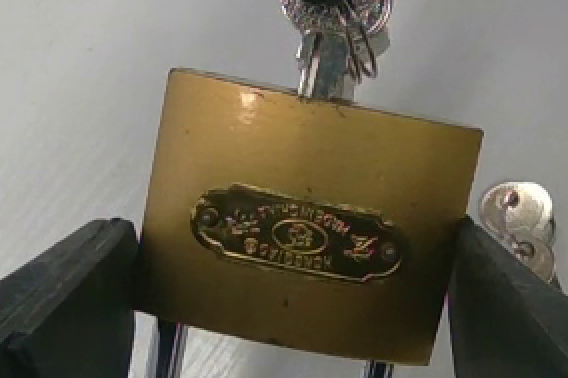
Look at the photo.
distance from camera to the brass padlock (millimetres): 135
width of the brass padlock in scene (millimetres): 55
